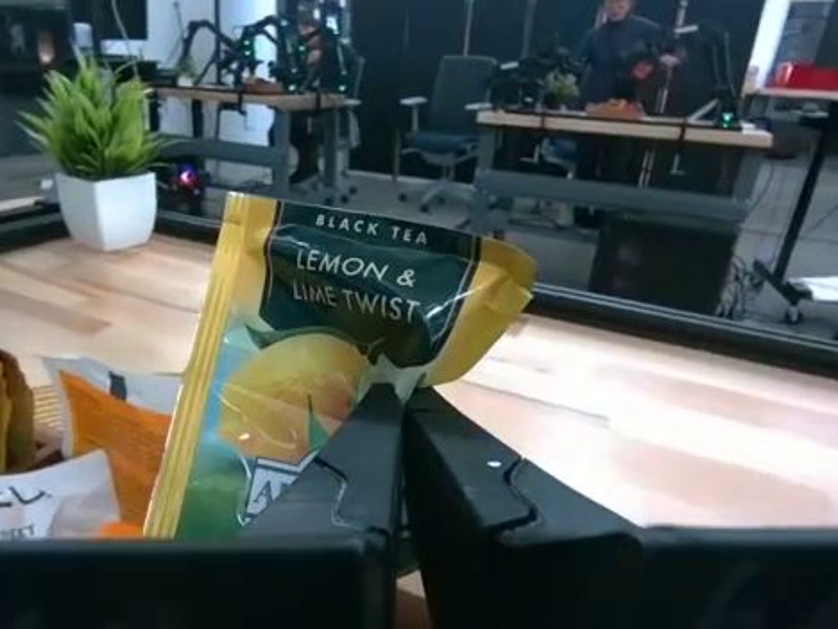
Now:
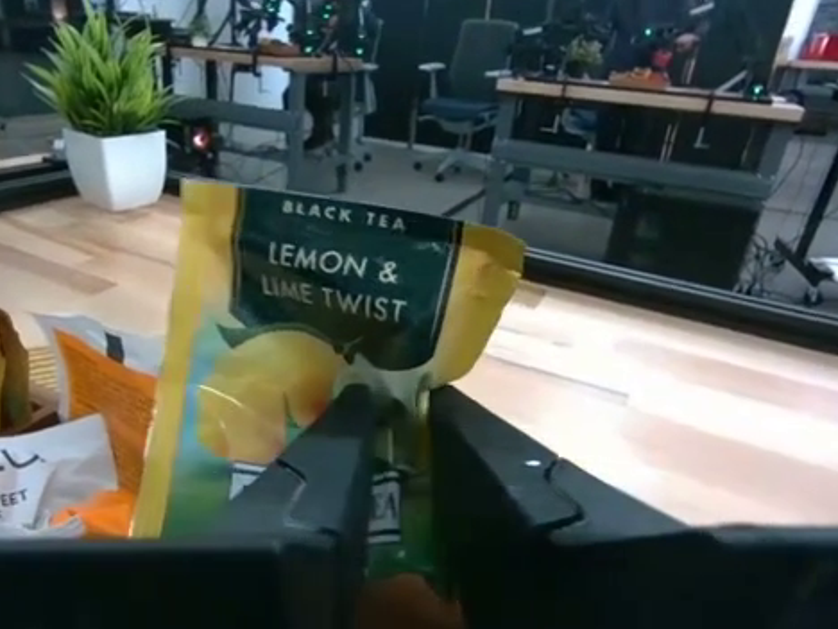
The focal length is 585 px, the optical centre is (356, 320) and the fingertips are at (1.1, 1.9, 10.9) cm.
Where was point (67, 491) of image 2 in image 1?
[72, 525]
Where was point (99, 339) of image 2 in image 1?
[103, 379]
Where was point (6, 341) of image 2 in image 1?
[12, 383]
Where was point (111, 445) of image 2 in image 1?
[114, 479]
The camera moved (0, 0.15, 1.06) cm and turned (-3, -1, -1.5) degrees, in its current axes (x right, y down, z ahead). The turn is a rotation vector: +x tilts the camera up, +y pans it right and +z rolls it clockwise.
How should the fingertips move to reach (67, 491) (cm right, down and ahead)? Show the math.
Match in image 1: (72, 525)
Lens distortion: small
Without the rotation = (72, 525) rotated by (3, 1, 1.5) degrees = (84, 483)
Disparity in x = 84 - 67 = 17 px
Pixels from centre = 84 - 356 = -272 px
Depth = (focal length × move right - pixels from centre × move ahead) / disparity = (585 × 0 - (-272) × 1.06) / 17 = (0 - (-288.32)) / 17 = 288.32 / 17 = 17.0 cm
Right of the camera ≈ -8.6 cm
Down from the camera ≈ 5.0 cm
From the fingertips = (right, down, depth) - fingertips = (-8.6, 5.0, 17.0) - (1.1, 1.9, 10.9) = (-9.7, 3.1, 6.1) cm
Is that point where the fingertips would close? no
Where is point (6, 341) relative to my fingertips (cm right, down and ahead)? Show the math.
Match in image 1: (12, 383)
Lens distortion: small
Without the rotation = (12, 383) rotated by (3, 1, 1.5) degrees = (26, 343)
Disparity in x = 26 - 6 = 20 px
Pixels from centre = 26 - 356 = -330 px
Depth = (focal length × move right - pixels from centre × move ahead) / disparity = (585 × 0 - (-330) × 1.06) / 20 = (0 - (-349.8)) / 20 = 349.8 / 20 = 17.5 cm
Right of the camera = (x - centre x) × depth / focal length = (6 - 356) × 17.5 / 585 = -10.5 cm
Down from the camera = (y - centre y) × depth / focal length = (341 - 320) × 17.5 / 585 = 0.6 cm
From the fingertips = (right, down, depth) - fingertips = (-10.5, 0.6, 17.5) - (1.1, 1.9, 10.9) = (-11.6, -1.3, 6.6) cm
Is that point where the fingertips would close? no
